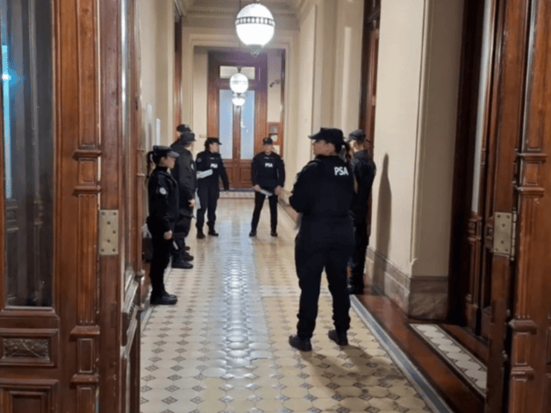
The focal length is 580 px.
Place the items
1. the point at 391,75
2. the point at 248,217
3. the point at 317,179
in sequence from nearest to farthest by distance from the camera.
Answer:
the point at 317,179 < the point at 391,75 < the point at 248,217

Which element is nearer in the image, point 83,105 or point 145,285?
point 83,105

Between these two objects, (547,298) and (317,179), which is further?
(317,179)

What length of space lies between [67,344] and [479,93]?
3785 millimetres

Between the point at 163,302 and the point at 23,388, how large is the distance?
10.7ft

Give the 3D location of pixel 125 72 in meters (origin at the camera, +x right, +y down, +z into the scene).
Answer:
(-0.58, -0.52, 2.24)

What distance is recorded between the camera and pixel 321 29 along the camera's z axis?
8611mm

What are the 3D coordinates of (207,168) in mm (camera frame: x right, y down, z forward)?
(-995, -553, 8514)

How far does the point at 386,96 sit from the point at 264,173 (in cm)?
317

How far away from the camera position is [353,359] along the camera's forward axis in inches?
161

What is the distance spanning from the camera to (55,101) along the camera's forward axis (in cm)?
194

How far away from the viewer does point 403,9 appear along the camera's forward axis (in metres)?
5.24

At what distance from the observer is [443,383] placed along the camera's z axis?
12.0 feet

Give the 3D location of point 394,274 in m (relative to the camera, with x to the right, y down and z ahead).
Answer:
(1.09, 0.62, 5.37)

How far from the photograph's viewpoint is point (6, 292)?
79.5 inches

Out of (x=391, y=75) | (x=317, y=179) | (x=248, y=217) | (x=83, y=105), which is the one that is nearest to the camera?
(x=83, y=105)

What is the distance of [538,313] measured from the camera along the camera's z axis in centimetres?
220

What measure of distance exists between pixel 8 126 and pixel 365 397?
2503mm

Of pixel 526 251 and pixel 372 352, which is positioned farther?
pixel 372 352

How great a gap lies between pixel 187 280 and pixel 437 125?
3057mm

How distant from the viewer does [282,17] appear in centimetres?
1197

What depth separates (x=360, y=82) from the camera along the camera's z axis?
287 inches

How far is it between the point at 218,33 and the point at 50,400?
10897 millimetres
